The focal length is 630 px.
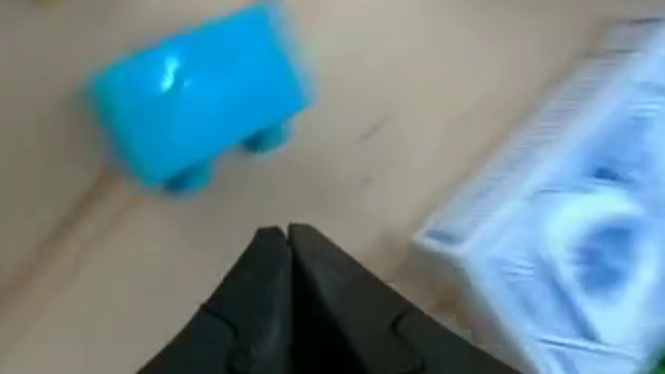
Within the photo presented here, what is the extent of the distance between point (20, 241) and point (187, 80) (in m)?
0.05

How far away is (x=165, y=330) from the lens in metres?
0.14

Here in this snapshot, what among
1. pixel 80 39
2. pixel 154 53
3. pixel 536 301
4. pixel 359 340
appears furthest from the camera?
pixel 536 301

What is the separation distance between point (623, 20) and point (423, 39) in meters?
0.07

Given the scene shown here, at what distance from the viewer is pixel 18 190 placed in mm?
118

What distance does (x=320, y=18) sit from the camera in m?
0.14

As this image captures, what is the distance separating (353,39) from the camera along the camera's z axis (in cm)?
15.0

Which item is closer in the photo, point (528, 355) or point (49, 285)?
point (49, 285)

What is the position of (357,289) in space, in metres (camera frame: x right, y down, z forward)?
(0.003, 0.013, 0.083)

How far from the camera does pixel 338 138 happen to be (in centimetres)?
15.2

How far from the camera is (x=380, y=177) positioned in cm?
15.9

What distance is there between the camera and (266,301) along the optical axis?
0.254ft

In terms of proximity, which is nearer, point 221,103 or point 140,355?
point 221,103

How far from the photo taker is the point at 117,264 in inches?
5.11

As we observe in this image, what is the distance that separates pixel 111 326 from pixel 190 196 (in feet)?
0.11

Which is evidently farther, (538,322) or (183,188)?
(538,322)

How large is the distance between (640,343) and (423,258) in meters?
0.06

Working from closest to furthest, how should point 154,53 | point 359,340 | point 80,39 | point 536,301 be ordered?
point 359,340
point 154,53
point 80,39
point 536,301

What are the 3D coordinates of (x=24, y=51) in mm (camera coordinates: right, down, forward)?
(-61, -27, 115)

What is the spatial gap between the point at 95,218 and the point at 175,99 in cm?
4.1

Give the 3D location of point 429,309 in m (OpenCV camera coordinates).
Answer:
(0.024, 0.031, 0.168)

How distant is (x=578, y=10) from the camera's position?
181 millimetres
